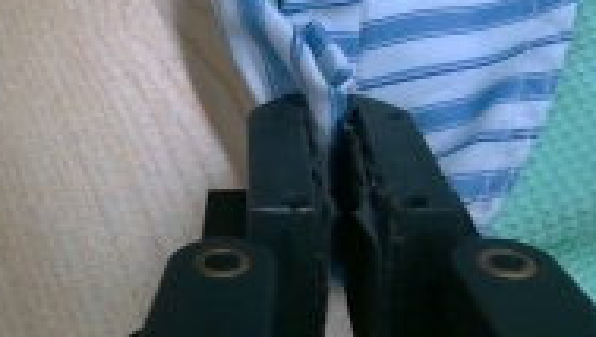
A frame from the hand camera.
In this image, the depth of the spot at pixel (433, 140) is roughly 10.5 cm.
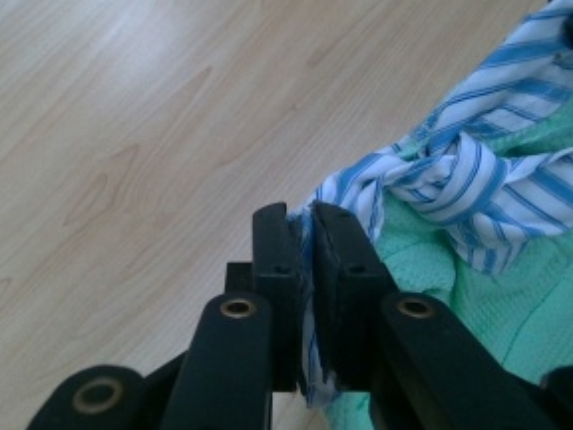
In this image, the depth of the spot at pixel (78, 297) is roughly 20.9 cm.
